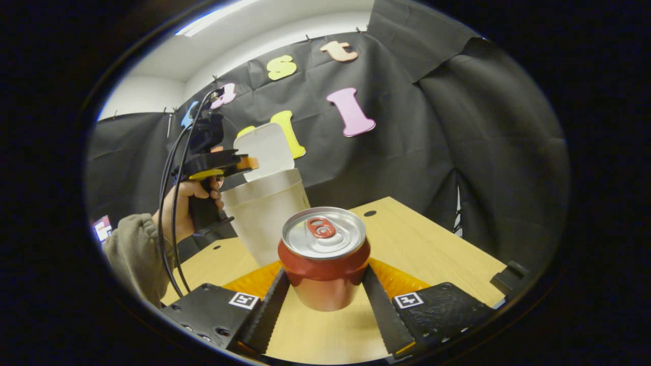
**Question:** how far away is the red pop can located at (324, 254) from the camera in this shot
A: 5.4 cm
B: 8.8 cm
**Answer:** B

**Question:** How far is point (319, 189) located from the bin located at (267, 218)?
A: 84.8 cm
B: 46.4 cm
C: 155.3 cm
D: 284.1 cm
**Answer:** B

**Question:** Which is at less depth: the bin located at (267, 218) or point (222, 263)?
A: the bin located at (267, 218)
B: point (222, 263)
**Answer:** A

